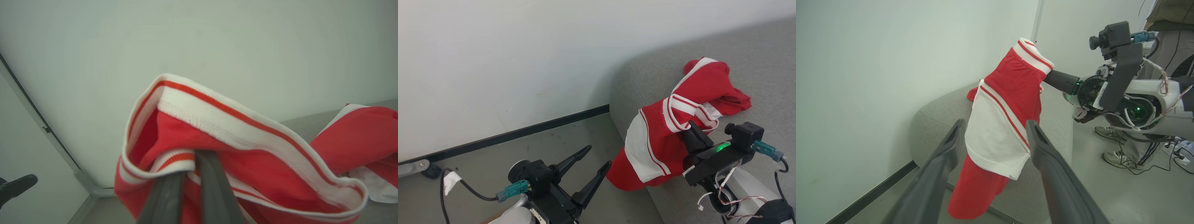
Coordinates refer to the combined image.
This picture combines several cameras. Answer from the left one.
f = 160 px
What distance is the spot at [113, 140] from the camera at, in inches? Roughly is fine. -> 27 in
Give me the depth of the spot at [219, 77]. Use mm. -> 492 mm
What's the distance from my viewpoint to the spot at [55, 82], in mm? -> 618 mm
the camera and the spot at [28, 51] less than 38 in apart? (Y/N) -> Y
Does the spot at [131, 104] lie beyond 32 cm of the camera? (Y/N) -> Y
